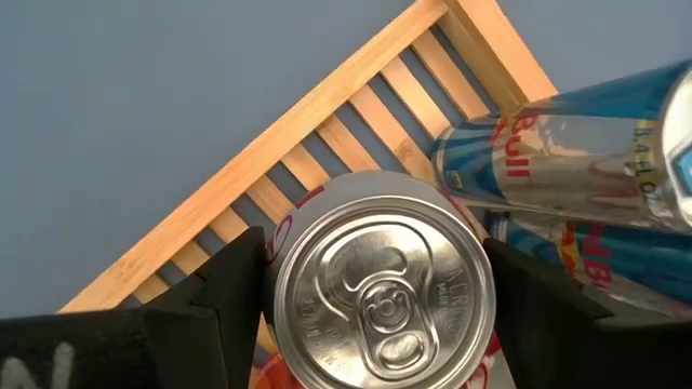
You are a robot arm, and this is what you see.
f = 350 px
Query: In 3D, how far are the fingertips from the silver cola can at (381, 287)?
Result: Around 1.0 centimetres, I'd say.
